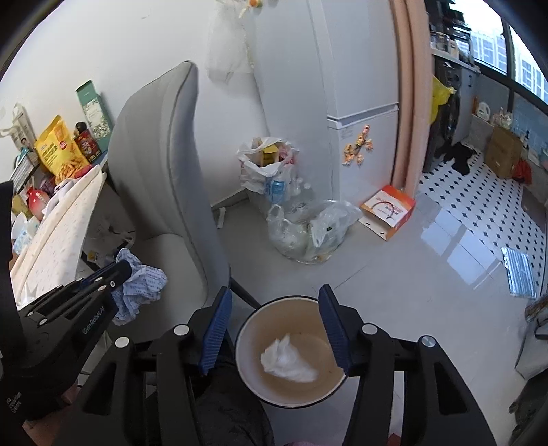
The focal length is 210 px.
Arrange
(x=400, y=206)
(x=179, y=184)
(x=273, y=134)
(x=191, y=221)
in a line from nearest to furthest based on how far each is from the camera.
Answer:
(x=179, y=184) → (x=191, y=221) → (x=400, y=206) → (x=273, y=134)

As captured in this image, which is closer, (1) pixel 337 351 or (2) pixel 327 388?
(1) pixel 337 351

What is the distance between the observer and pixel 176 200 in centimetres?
30.2

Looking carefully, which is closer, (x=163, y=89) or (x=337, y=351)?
(x=337, y=351)

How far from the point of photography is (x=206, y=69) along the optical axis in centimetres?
73.0

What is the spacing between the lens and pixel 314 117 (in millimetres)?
706

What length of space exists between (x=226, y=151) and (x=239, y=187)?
263mm

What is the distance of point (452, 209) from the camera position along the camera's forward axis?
3.175 ft

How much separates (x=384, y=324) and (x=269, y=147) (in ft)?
3.155

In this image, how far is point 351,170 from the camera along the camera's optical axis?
2.653 feet

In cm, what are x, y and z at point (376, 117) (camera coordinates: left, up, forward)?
(-42.3, 48.8, 69.6)

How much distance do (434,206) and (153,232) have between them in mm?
1465

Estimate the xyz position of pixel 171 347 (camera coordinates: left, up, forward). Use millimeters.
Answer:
(37, -41, 62)

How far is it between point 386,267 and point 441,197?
0.737 metres

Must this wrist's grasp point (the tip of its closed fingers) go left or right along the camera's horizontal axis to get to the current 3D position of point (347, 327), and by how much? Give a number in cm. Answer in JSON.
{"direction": "right", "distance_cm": 3.0}

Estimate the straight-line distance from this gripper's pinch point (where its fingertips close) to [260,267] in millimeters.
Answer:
881

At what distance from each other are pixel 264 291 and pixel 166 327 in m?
0.538

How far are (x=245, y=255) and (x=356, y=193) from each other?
625mm

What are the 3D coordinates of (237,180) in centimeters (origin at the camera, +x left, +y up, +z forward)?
(22.3, 33.8, 125.1)

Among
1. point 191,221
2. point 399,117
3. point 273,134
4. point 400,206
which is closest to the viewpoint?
point 191,221

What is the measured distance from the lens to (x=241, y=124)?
1.020 meters

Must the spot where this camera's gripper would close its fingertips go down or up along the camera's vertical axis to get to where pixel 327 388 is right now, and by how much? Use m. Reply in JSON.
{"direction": "down", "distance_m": 0.280}

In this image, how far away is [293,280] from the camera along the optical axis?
0.923 m

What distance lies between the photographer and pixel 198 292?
47.1 centimetres

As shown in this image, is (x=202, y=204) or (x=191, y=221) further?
(x=202, y=204)

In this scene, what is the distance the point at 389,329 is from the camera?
0.687m

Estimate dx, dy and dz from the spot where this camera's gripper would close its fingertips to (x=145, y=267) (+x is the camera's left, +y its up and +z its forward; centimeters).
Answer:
(13.3, 0.4, 5.7)
